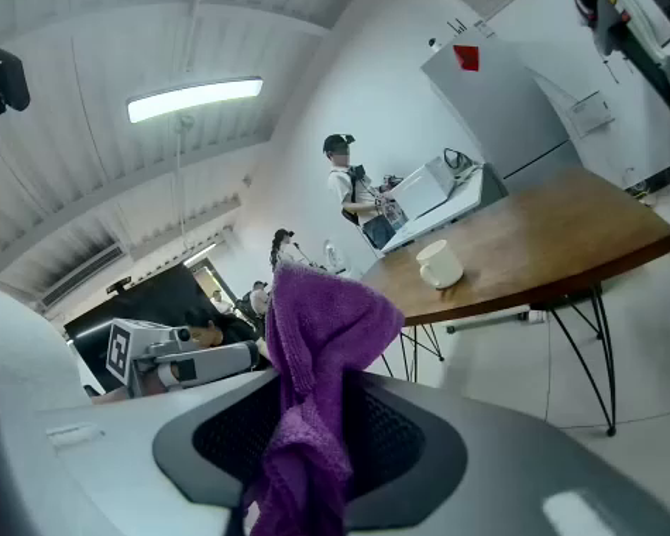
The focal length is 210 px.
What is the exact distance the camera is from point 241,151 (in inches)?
116.82

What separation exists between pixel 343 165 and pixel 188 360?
79.87 inches

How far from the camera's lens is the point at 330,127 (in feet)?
7.80

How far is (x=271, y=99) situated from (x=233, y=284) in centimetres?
384.4

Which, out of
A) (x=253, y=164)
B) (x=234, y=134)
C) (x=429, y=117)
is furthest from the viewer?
(x=253, y=164)

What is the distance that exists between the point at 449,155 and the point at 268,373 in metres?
2.31

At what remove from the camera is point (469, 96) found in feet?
3.29

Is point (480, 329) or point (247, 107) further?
point (247, 107)

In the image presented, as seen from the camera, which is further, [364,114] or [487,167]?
[364,114]

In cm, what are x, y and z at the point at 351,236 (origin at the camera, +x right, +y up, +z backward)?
(24.4, 45.4, -303.4)

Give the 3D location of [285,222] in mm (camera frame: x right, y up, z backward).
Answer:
(-885, 833, -3735)

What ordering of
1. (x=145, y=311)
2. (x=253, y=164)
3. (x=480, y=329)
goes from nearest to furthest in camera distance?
(x=480, y=329) < (x=145, y=311) < (x=253, y=164)

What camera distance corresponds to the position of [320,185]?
115.40 inches

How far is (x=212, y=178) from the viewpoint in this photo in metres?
3.09

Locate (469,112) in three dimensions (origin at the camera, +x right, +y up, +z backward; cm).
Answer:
(84.8, 96.0, -105.3)

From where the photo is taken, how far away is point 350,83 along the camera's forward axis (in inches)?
76.03

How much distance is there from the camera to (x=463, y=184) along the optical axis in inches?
54.26

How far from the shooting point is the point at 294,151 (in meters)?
2.89

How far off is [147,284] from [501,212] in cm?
248.2

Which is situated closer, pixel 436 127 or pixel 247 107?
pixel 436 127

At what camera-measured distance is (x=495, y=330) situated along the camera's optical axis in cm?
112.9

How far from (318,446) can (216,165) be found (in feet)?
12.29

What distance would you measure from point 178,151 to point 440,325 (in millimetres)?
3038
